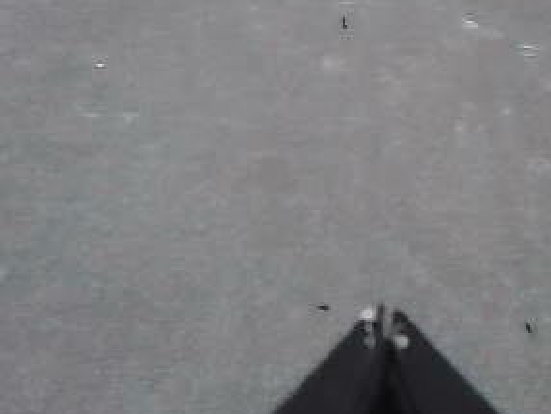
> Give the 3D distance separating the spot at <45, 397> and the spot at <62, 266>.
about 0.060 m
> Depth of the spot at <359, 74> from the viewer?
about 0.448 m
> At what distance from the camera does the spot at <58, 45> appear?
about 0.465 m
